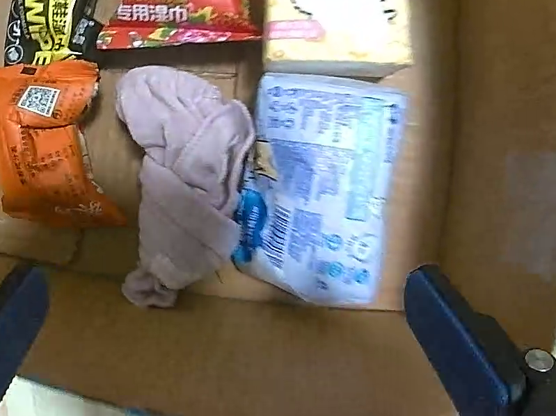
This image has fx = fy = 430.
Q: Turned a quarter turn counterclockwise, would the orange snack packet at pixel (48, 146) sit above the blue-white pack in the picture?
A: No
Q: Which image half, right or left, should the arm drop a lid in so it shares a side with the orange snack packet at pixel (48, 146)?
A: Left
